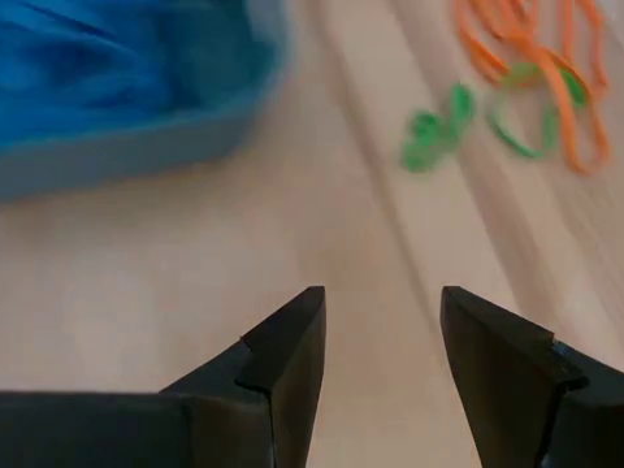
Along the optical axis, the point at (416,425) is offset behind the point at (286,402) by 11 centimeters.
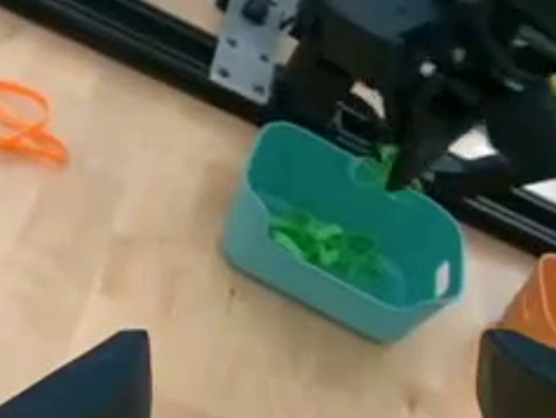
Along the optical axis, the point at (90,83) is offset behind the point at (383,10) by 18 centimeters.
